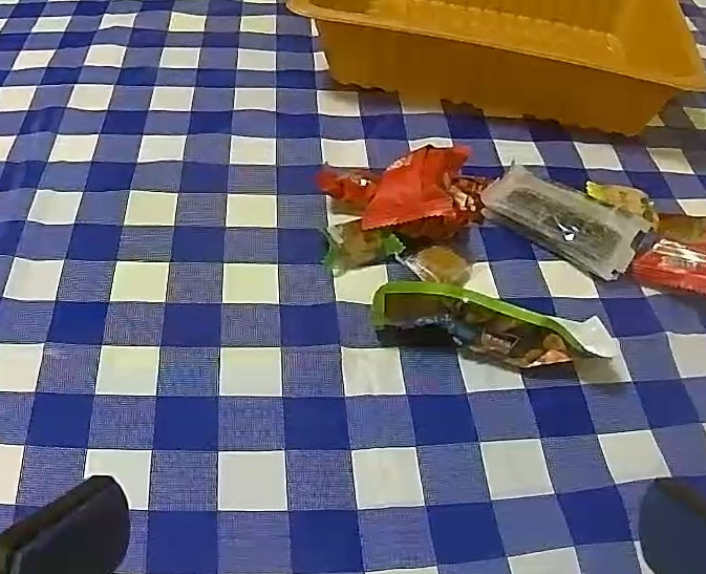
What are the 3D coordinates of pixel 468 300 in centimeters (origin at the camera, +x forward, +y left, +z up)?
(34.7, -5.1, -0.6)

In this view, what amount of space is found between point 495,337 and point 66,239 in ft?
0.74

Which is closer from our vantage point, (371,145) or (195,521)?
(195,521)

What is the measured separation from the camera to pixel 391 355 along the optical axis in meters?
0.36

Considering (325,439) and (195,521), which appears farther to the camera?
(325,439)

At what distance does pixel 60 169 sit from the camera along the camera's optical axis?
435 millimetres

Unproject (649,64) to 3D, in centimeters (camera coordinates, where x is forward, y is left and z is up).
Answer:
(53.9, -22.0, 16.7)

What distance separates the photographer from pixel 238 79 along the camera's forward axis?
52.2 cm

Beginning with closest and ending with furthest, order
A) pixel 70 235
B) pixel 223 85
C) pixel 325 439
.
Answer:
pixel 325 439 < pixel 70 235 < pixel 223 85

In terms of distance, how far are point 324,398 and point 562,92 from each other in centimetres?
27.0

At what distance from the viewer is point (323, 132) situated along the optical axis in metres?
0.48

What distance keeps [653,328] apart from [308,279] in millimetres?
178

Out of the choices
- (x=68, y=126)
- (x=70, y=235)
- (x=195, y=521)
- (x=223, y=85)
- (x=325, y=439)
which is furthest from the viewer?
(x=223, y=85)

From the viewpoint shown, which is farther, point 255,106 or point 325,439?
point 255,106

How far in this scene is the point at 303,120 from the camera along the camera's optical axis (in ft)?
1.62

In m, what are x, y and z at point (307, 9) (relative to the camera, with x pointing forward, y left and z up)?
(0.467, 0.029, 0.172)

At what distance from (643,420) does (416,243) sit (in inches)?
5.82

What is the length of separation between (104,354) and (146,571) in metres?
0.11

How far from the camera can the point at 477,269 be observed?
408 mm

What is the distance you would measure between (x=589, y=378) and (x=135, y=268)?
22.9cm

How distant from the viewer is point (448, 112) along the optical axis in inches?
20.14

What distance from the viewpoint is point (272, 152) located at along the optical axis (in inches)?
18.33

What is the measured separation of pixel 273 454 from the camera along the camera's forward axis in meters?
0.32
